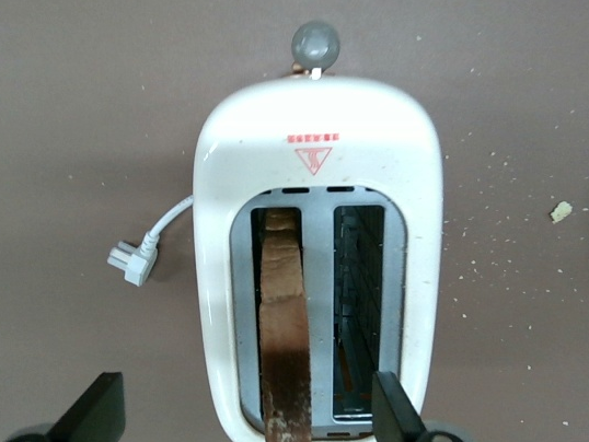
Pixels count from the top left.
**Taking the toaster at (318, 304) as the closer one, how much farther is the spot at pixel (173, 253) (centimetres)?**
15.5 cm

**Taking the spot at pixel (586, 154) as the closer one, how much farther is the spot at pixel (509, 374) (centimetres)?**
5.8 cm

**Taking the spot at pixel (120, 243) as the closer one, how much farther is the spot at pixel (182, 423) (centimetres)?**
6.6 cm

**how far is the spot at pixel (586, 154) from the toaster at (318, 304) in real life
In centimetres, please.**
29.0 cm

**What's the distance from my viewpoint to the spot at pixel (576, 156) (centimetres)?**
36.6 cm

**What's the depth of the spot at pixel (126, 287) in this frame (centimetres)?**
39.2 cm

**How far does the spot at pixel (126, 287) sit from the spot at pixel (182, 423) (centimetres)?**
16.1 cm

